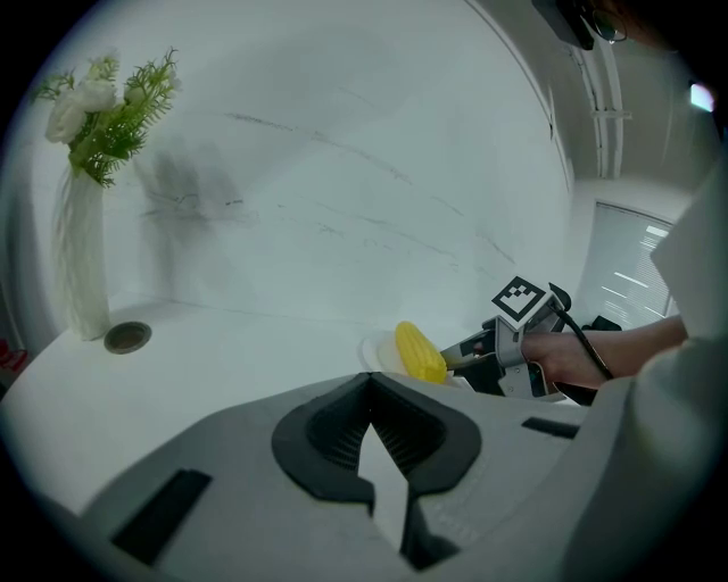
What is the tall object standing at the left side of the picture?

It is a white vase holding white flowers and green foliage.

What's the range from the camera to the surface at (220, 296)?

about 0.244m

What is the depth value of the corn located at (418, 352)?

about 0.244m

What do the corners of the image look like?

Dark and blacked out

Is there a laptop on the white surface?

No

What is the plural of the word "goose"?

Geese

